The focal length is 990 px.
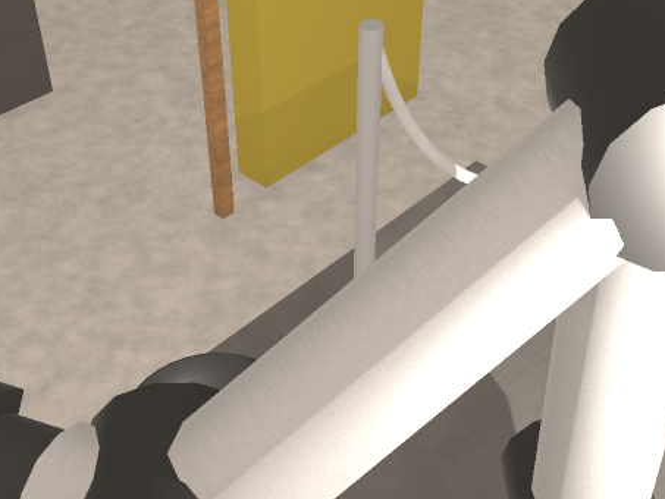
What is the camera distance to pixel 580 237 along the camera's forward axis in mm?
477

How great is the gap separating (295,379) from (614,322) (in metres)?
0.189

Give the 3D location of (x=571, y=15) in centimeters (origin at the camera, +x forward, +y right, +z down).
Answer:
(53.2, 13.0, -12.8)

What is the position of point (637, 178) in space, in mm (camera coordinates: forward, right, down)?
(460, 144, -34)

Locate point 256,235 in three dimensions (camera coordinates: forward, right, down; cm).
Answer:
(262.1, -20.2, -3.7)

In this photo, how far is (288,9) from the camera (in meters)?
2.511

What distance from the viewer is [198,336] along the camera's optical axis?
2.334m

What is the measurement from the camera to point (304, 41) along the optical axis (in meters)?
2.617

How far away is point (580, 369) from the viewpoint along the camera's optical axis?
0.592 m

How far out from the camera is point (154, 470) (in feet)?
1.666

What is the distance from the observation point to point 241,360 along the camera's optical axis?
41.53 inches

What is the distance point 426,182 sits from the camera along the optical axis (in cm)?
280.4

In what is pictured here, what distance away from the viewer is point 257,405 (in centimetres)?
50.1
